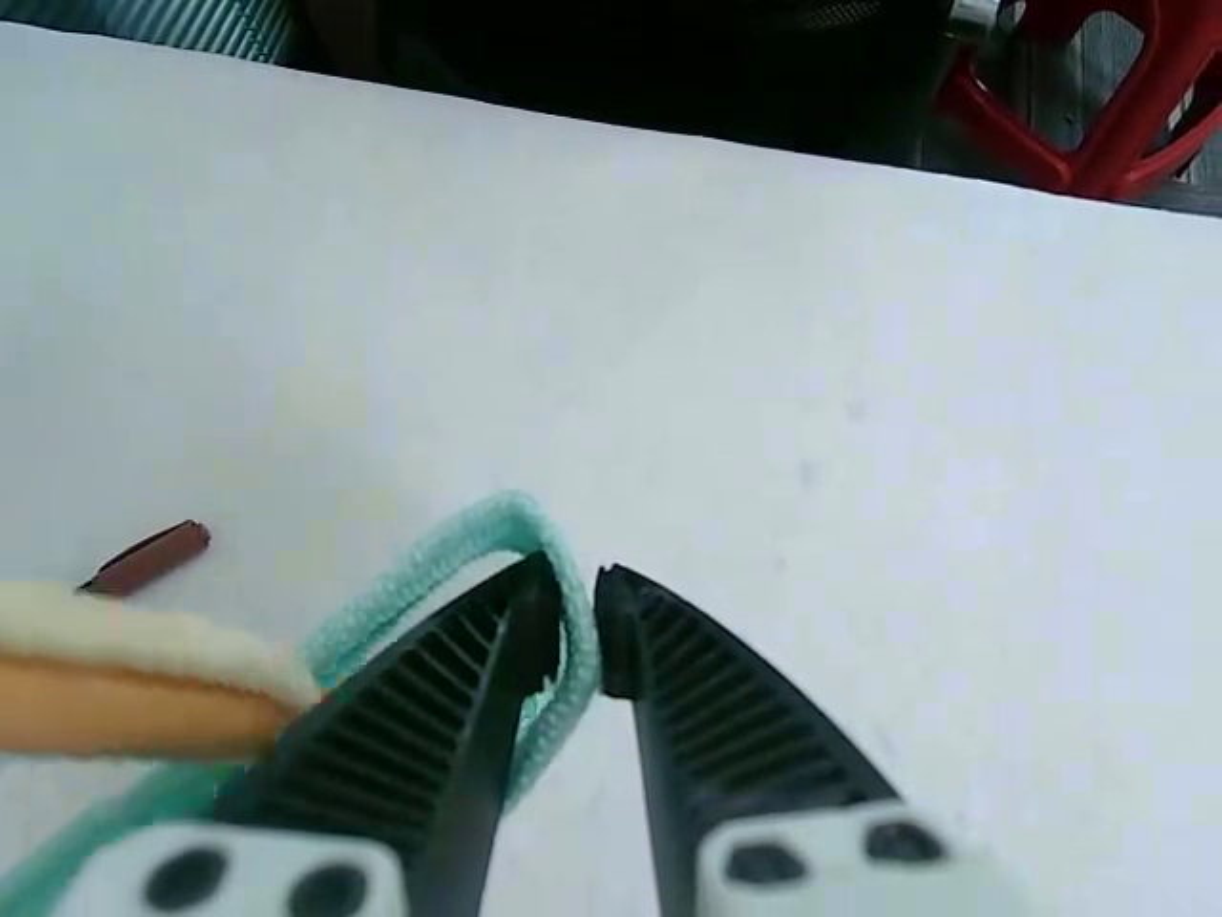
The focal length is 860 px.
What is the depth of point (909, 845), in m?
0.076
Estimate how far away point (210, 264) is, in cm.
34.8
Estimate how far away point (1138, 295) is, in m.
0.327
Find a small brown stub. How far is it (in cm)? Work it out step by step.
Position in the image: (146, 558)
Opposite edges: (92, 593), (204, 528)
Apparent size = sqrt((204 - 92)^2 + (593 - 528)^2) = 129 px
Real size: about 4.5 cm
Depth = focal length * real size / apparent size = 860 * 4.5 / 129 = 30.0 cm
